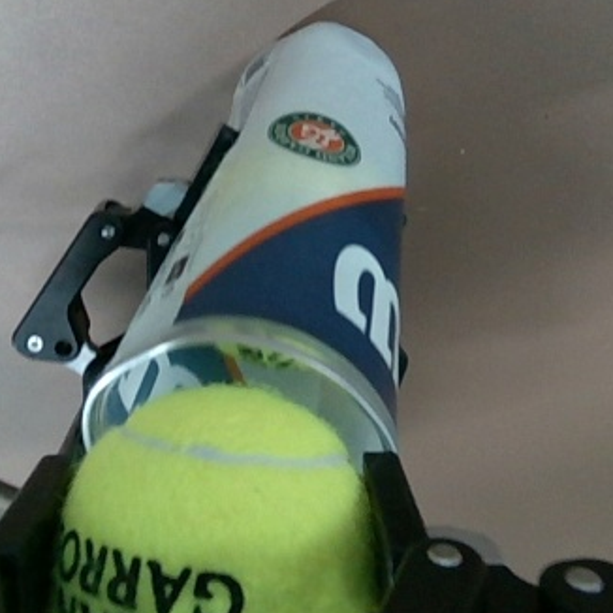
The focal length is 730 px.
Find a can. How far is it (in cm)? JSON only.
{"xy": [273, 288], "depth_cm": 16.4}
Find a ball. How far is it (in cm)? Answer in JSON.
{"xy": [215, 538], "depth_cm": 11.2}
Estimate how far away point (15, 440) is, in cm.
53.8
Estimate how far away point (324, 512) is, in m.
0.120
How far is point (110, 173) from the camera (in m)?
0.385
